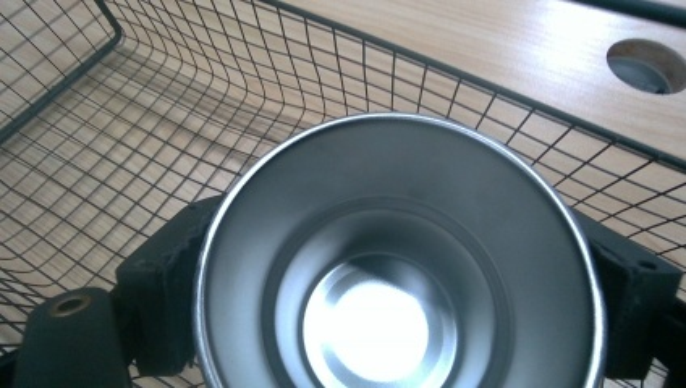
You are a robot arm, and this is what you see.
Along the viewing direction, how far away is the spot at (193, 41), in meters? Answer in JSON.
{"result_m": 0.242}
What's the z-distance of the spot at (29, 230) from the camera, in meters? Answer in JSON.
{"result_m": 0.182}
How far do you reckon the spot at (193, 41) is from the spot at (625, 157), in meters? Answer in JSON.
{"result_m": 0.280}
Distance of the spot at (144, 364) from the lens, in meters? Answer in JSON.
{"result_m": 0.066}
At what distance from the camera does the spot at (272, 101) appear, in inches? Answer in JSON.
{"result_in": 8.5}
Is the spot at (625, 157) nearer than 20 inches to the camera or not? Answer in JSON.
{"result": true}
